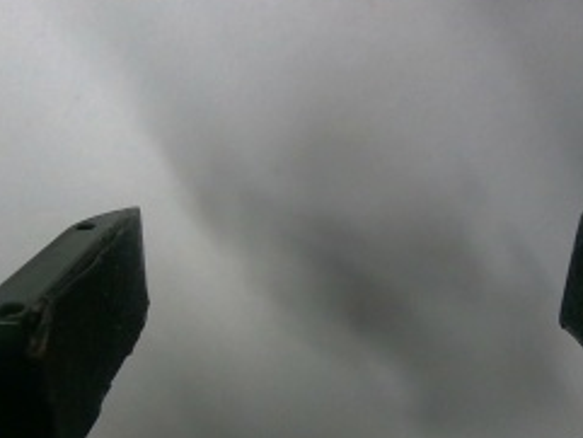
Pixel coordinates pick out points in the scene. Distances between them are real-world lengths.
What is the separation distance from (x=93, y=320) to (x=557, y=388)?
0.125m

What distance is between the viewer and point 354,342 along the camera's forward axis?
14.1cm

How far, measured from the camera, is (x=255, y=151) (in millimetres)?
125

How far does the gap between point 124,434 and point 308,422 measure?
0.055m

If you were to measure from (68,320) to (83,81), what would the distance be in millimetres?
75

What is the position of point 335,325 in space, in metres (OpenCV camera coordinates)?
(0.012, 0.028, 0.140)

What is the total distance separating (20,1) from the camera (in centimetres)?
11.8

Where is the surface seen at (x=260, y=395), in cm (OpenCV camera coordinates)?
(-0.9, 5.0, 14.9)

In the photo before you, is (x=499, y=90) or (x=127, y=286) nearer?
(x=127, y=286)

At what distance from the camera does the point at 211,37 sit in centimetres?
11.7

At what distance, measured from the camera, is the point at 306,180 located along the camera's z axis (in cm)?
12.7

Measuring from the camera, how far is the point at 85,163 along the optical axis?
0.424ft

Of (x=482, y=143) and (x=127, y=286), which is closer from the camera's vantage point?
(x=127, y=286)

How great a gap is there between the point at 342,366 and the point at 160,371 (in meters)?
0.051

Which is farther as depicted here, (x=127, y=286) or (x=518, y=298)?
(x=518, y=298)

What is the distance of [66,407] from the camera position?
65 mm

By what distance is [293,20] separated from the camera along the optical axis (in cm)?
11.5

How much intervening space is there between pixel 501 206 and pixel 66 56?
0.354ft

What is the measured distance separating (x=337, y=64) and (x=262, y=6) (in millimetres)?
21

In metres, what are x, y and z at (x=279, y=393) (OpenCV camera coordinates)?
(-0.003, 0.049, 0.148)

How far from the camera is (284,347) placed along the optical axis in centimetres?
14.3
